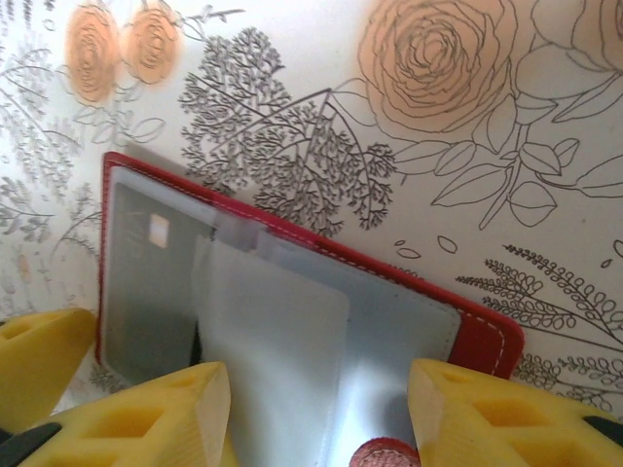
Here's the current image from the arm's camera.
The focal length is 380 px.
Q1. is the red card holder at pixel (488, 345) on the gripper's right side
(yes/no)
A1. Yes

